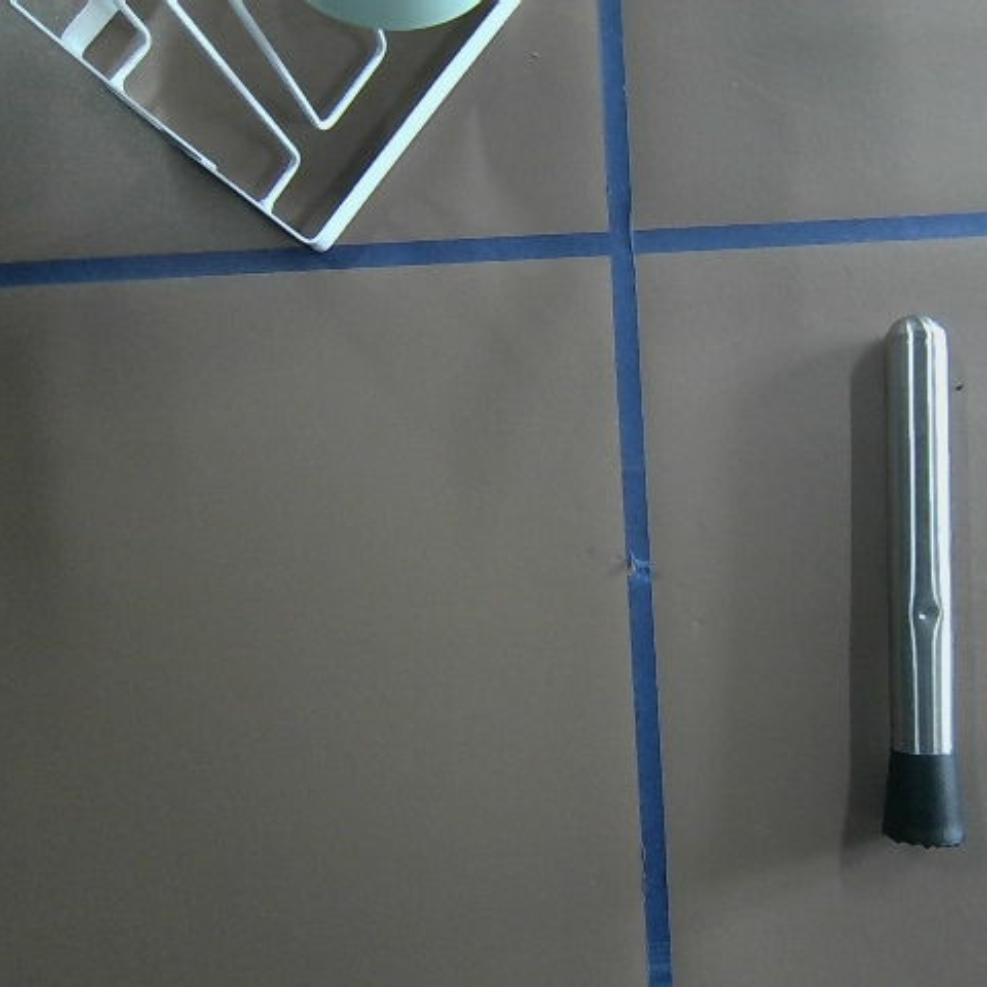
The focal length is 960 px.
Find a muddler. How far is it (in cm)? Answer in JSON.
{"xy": [916, 578], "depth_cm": 37.8}
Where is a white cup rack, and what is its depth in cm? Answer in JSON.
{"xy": [297, 105], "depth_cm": 38.8}
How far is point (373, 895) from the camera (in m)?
0.392
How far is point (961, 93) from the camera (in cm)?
39.6
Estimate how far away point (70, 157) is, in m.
0.389
